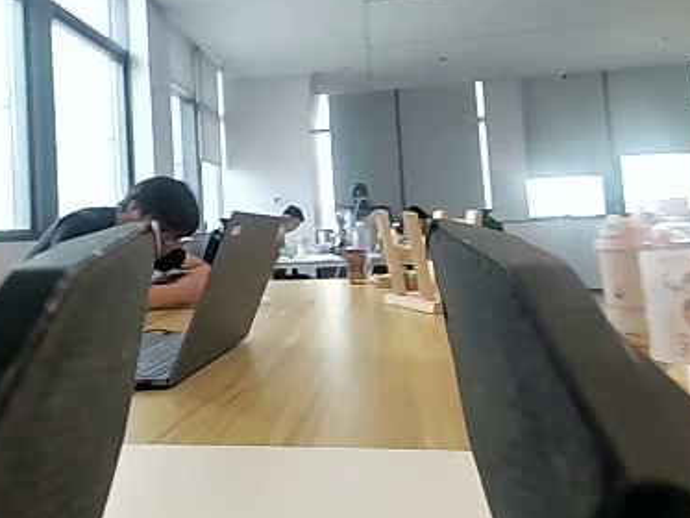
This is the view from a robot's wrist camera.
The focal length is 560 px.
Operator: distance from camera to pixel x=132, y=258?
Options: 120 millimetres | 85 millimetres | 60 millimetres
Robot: 85 millimetres
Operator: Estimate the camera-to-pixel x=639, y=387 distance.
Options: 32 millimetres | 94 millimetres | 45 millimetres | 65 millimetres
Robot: 65 millimetres
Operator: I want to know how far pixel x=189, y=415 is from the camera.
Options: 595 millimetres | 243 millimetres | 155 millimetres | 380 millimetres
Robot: 595 millimetres
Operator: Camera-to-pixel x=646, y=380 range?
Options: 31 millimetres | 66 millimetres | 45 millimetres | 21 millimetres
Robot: 66 millimetres
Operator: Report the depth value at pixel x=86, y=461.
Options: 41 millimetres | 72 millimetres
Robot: 72 millimetres
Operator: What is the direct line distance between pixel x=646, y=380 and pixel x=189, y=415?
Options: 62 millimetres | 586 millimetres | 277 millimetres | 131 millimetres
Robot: 586 millimetres
